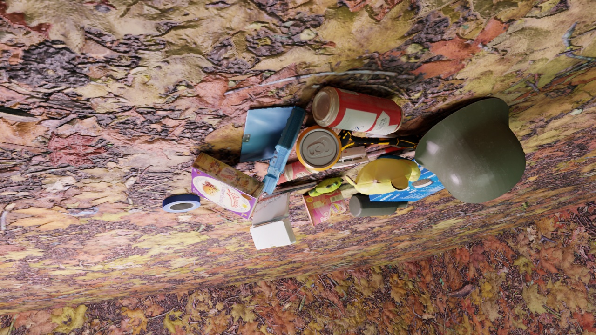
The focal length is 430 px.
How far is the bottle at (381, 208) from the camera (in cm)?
138.1
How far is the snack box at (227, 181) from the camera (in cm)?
90.9
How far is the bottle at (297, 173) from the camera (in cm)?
99.0
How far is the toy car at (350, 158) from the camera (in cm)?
98.1
